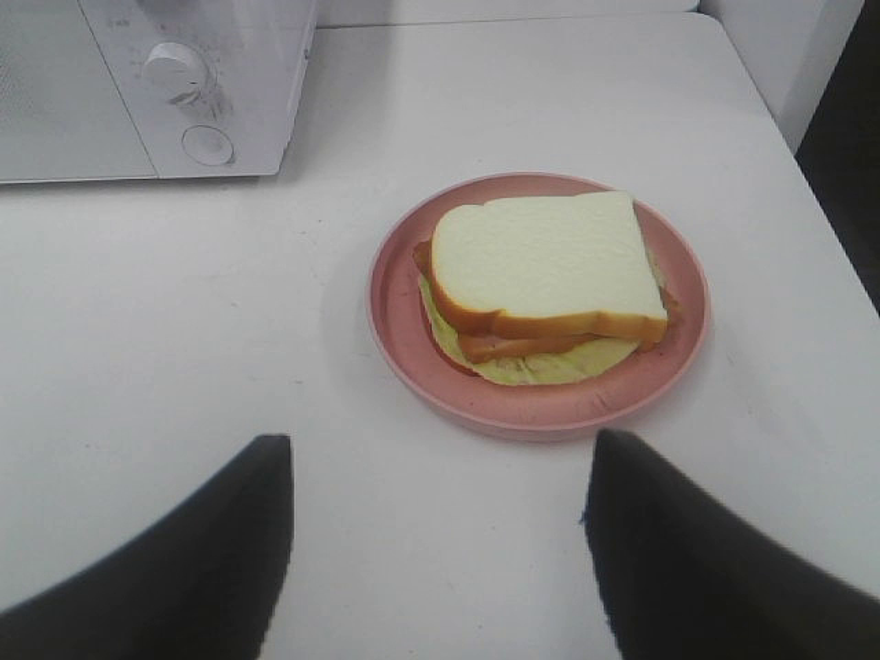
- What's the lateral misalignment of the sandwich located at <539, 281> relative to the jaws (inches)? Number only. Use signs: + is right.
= +2.5
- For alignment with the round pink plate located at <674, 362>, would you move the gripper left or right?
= right
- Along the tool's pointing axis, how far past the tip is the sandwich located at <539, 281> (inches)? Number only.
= 10.8
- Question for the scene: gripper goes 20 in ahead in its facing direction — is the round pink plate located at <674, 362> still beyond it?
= No
